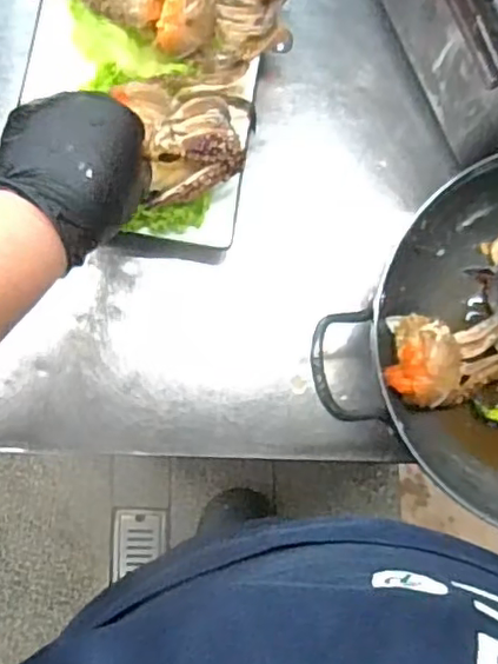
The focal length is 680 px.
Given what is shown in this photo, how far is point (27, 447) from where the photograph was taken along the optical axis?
48.9 cm

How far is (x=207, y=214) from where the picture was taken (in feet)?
1.61

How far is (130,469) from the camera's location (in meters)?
1.22

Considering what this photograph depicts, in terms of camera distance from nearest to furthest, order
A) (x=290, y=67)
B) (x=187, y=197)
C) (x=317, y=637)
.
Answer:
(x=317, y=637)
(x=187, y=197)
(x=290, y=67)

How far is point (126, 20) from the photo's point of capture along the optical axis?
500mm

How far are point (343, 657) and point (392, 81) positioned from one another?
1.442ft

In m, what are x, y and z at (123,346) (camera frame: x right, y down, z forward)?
(-0.095, 0.011, 0.497)

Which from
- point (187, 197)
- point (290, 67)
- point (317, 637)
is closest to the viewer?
point (317, 637)

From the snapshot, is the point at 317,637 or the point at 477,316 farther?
the point at 477,316

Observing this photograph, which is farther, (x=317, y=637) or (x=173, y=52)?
(x=173, y=52)

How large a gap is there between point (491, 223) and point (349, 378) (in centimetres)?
15.0

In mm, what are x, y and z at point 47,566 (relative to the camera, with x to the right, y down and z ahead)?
(-369, 427, 1187)

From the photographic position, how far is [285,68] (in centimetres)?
53.8

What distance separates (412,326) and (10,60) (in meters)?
0.37

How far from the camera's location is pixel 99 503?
3.979ft

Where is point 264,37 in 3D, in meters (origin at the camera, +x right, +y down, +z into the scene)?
(0.008, -0.213, 0.509)

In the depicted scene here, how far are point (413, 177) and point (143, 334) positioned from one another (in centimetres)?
23.4

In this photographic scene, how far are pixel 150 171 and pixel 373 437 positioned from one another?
247 millimetres

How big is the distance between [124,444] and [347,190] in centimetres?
25.2

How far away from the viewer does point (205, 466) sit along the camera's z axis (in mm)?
1203

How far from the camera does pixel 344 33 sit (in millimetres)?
552

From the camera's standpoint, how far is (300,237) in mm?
521
